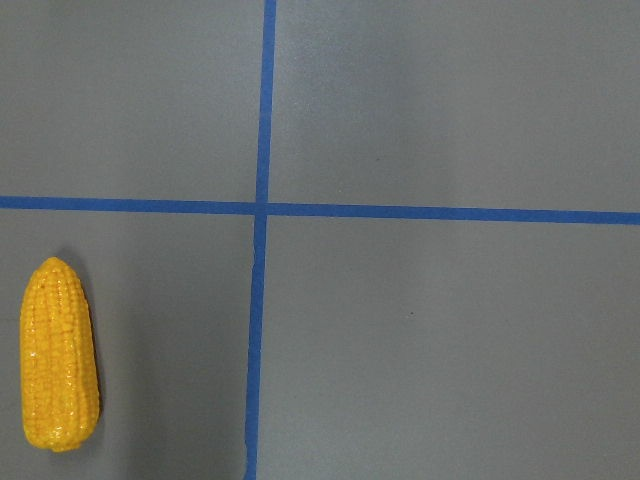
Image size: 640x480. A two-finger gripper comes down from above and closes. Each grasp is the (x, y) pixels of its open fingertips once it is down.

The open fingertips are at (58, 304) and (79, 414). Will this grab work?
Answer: No

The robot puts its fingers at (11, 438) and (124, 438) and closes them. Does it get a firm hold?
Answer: No

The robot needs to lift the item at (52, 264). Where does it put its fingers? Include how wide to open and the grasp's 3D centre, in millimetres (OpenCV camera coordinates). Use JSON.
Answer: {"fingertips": [[15, 363], [121, 348]], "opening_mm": 81, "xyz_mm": [-190, 89, 348]}

